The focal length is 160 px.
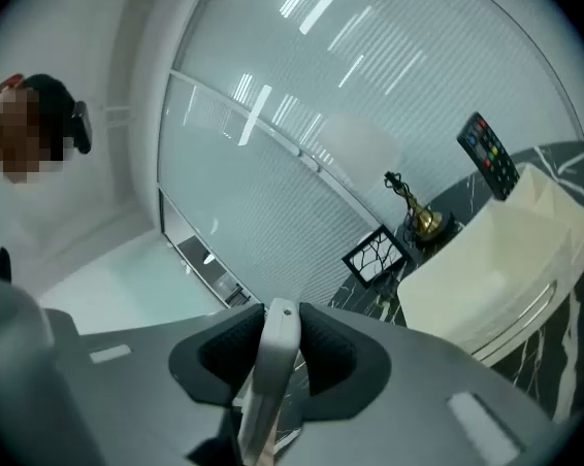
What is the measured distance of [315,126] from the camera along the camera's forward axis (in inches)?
19.95

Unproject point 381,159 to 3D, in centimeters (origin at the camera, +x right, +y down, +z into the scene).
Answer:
(18.3, -14.9, 27.7)

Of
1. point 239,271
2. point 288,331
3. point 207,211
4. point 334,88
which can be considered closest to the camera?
point 288,331

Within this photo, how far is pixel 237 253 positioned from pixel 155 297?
139.6 centimetres

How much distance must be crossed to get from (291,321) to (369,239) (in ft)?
1.212

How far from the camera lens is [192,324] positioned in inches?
2.49

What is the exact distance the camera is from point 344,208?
23.93 inches

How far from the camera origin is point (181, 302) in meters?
1.540

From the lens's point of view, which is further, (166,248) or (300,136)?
(166,248)

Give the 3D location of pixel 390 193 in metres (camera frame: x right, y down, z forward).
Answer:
(0.352, -0.140, 0.498)

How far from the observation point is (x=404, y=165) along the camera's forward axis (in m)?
0.435

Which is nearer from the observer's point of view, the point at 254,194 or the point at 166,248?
the point at 254,194

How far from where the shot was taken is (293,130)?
0.546 m

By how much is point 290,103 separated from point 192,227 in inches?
49.63

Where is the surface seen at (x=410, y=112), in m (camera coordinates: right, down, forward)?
(0.379, -0.375, 0.350)

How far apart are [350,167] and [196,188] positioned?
3.512ft

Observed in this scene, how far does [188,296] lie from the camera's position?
1.631 m

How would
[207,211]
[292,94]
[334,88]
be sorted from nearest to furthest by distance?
[334,88], [292,94], [207,211]

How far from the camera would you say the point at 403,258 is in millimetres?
356

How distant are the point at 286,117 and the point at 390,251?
0.601 meters

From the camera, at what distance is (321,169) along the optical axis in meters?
0.560

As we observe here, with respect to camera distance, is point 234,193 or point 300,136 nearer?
point 300,136

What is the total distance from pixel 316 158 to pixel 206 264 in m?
2.100
